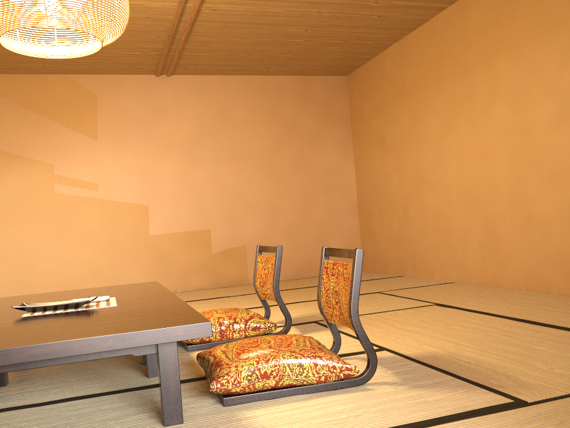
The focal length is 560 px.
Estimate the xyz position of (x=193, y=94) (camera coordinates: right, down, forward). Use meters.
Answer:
(-1.07, -1.40, 6.52)

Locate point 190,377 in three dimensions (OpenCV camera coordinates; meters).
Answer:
(-0.43, 0.75, 2.55)

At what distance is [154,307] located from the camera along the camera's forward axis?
7.78 feet

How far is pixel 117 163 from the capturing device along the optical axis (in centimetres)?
622

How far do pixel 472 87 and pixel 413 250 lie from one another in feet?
6.07

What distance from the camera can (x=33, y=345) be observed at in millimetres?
1702

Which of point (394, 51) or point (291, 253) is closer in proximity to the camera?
point (394, 51)

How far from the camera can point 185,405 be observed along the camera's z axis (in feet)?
7.02

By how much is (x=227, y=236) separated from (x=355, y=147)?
1.98 metres

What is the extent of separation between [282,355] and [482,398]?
741 millimetres

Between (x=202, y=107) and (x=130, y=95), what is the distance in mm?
816

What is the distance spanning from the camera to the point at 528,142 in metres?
4.23

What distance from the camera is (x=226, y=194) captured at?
659 centimetres

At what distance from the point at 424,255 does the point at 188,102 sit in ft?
10.4

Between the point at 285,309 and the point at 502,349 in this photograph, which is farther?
the point at 285,309

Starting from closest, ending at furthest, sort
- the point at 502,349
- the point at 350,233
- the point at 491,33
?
1. the point at 502,349
2. the point at 491,33
3. the point at 350,233

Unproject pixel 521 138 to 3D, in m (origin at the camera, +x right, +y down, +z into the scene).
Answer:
(1.82, -0.58, 4.30)

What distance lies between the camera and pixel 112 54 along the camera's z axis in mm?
5566

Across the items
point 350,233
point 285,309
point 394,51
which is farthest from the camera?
point 350,233

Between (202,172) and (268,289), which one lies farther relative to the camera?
(202,172)

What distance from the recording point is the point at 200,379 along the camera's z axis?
2505 mm

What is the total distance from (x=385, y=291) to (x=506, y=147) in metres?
1.58

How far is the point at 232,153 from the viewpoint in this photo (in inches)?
261
